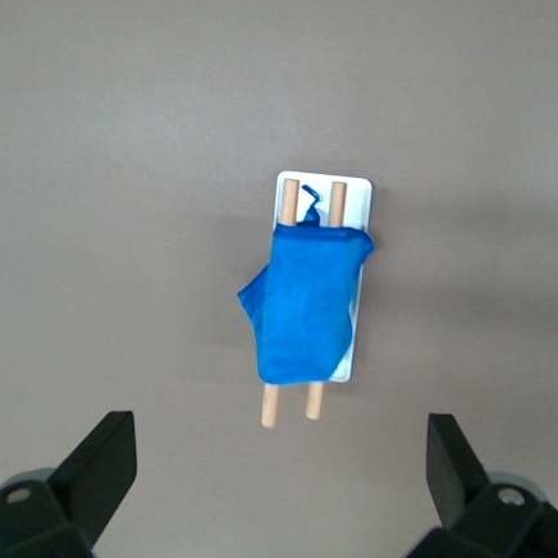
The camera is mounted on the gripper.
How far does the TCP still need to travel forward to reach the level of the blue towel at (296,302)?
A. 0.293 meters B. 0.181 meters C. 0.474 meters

A

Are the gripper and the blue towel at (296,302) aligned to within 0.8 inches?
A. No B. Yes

B

